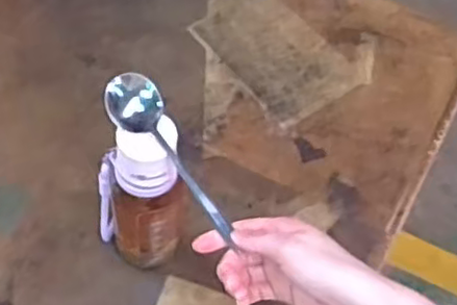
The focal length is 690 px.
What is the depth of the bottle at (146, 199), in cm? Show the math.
Endpoints: (140, 132), (140, 269)
Actual size ~ 13.8 cm
Size in pixels = 269 - 132 = 137 px
Depth = focal length * actual size / size in pixels = 690 * 13.8 / 137 = 69.5 cm
